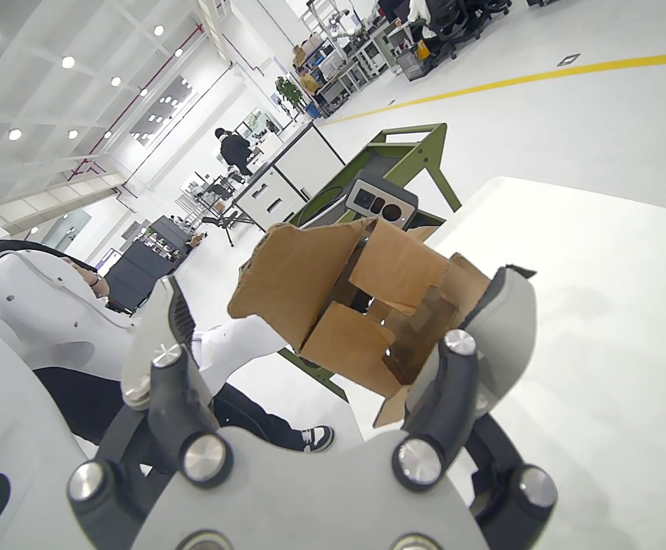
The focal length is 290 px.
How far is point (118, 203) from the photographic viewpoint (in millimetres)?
5329

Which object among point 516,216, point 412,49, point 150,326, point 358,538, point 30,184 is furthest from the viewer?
point 30,184

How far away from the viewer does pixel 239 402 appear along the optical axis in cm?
101.0

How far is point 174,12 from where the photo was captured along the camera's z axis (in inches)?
208.85

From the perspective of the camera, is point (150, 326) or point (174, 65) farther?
point (174, 65)

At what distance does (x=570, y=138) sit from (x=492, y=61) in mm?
1837

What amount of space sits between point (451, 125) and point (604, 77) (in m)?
1.11

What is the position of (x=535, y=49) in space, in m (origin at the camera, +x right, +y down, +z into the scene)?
(1.706, -1.894, 2.228)

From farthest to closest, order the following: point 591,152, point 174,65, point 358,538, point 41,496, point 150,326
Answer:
point 174,65 > point 591,152 > point 41,496 > point 150,326 > point 358,538

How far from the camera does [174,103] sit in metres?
5.82

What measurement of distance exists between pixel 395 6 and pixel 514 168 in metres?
3.98

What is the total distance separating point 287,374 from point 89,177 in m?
6.55

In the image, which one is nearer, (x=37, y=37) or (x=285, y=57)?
(x=37, y=37)

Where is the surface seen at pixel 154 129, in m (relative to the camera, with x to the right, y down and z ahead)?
(-3.905, -3.145, 5.733)

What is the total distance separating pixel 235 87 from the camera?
6.01m

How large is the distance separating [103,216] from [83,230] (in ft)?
1.41

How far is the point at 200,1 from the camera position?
16.927 ft

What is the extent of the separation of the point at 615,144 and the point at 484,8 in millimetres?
3487

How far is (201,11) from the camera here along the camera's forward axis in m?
5.50

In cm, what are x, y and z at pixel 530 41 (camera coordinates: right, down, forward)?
(177.0, -208.1, 235.9)

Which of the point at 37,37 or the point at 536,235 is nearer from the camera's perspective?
the point at 536,235

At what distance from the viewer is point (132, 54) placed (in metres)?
5.23

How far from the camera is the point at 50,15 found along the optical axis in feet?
11.28
